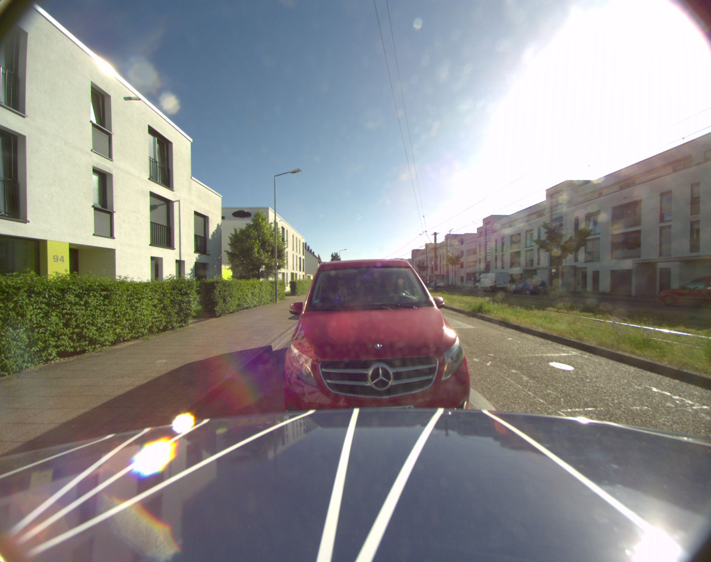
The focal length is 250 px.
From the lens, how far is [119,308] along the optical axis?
5489mm

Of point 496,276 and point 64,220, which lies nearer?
point 64,220

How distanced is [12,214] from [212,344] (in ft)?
21.1

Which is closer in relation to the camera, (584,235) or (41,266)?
(41,266)

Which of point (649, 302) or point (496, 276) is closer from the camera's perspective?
point (649, 302)

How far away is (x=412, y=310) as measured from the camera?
3.84m

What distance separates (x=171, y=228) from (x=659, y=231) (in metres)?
35.3

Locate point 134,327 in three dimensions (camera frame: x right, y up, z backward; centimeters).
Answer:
(-529, -103, -593)

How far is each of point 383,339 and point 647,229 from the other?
3175cm

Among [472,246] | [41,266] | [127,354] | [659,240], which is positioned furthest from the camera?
[472,246]

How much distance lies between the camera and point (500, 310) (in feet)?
31.1

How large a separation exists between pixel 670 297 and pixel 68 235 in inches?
1080

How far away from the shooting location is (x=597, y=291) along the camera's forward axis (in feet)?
81.5

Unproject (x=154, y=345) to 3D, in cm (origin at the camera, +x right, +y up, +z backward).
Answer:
(-495, -150, -610)

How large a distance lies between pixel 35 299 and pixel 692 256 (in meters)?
33.8

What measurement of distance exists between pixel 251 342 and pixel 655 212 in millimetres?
32248

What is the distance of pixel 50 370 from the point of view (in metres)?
4.47

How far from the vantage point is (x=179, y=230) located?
12605 mm

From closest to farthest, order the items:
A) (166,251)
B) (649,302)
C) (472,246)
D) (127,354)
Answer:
1. (127,354)
2. (166,251)
3. (649,302)
4. (472,246)

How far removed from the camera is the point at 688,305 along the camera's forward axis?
44.0 feet

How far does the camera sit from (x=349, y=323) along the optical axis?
2.81 m

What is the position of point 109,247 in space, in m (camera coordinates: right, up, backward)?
(-8.94, 1.30, -9.02)

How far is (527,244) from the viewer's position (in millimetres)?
36492
